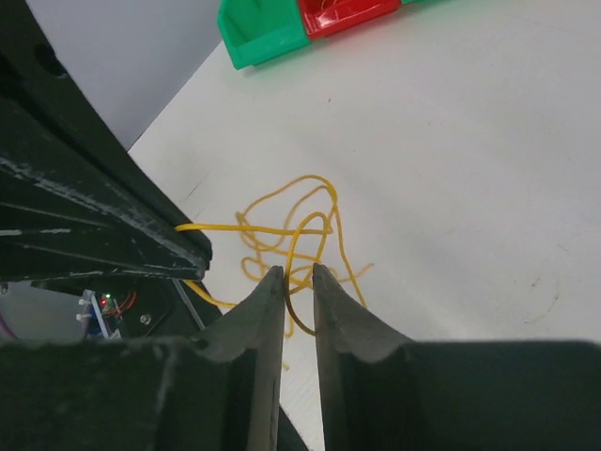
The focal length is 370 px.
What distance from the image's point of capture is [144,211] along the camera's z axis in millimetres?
115

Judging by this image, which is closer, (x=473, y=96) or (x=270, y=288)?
(x=270, y=288)

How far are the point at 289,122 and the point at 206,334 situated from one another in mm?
425

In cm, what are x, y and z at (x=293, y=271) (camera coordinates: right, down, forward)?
(-0.9, 4.3, 38.6)

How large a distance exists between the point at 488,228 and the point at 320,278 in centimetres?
24.3

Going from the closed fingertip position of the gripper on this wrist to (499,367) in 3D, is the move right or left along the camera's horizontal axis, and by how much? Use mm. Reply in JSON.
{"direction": "right", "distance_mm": 19}

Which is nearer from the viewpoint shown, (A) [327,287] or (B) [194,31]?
(A) [327,287]

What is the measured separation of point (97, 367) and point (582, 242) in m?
0.339

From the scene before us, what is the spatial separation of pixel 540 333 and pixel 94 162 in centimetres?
30.5

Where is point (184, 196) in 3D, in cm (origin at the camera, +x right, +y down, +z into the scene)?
(-16.8, -4.8, 52.4)

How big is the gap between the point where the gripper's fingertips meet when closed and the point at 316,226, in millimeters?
251

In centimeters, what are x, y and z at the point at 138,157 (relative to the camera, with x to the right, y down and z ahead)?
(-27.8, -12.5, 62.2)

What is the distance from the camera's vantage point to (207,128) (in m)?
0.557

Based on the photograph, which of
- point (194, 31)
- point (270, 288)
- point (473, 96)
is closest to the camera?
point (270, 288)

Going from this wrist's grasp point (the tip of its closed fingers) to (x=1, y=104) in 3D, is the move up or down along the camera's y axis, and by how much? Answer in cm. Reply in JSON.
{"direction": "up", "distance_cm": 4.7}

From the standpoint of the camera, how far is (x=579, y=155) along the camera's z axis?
0.301 metres

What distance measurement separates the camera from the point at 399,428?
0.107 ft

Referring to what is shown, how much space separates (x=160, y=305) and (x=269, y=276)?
374 millimetres

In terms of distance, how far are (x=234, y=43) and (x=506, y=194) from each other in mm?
407

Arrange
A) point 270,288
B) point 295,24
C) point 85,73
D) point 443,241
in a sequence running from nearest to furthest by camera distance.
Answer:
point 270,288
point 443,241
point 295,24
point 85,73

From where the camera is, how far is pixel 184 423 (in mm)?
35

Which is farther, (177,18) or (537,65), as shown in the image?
(177,18)

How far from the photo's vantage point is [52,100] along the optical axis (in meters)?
0.094

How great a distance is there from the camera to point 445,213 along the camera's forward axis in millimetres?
336

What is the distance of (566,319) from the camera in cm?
26.6

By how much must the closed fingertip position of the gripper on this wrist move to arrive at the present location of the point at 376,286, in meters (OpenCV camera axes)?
(0.071, 0.034, 0.194)

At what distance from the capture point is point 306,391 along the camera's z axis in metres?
0.339
